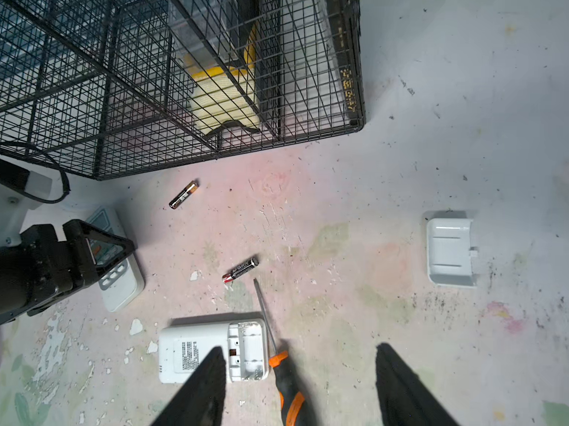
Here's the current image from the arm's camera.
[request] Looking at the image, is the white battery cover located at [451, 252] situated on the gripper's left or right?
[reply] My answer: right.
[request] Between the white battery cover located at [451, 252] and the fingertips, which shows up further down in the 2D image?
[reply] The fingertips are further down in the 2D image.
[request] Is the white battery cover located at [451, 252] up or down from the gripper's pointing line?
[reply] Go down.
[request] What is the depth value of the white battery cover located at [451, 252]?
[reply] It's 0.225m away.
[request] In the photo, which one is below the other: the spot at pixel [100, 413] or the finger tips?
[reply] In the photo, the spot at pixel [100, 413] is below the finger tips.
